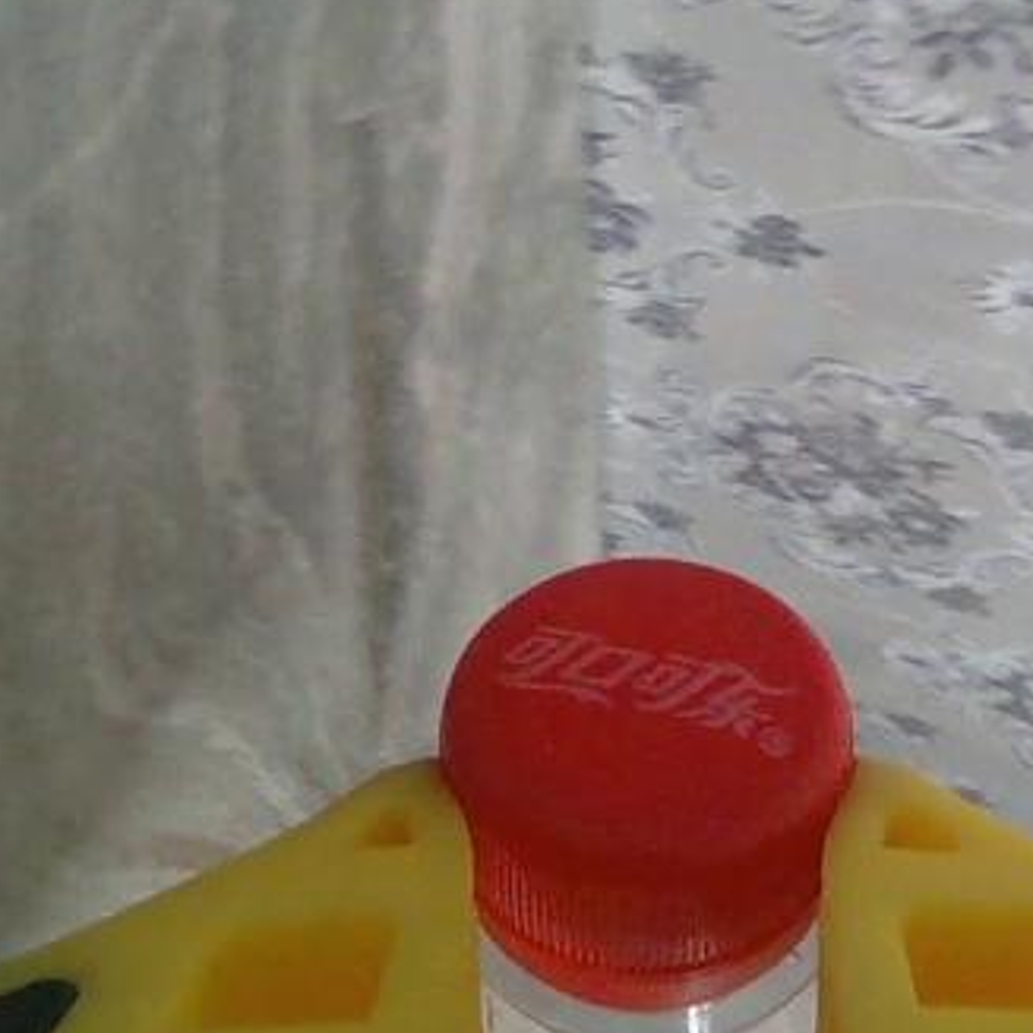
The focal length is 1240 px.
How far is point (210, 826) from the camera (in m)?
0.106
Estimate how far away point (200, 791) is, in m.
0.103
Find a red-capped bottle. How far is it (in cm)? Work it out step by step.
Location: (646, 750)
Endpoints: (475, 851), (819, 851)
Span in pixels = 819 - 475 = 344 px
Physical span ~ 2.3 cm
Distance from the camera = focal length * physical span / span in pixels = 1240 * 2.3 / 344 = 8.3 cm
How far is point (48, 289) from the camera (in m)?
0.070
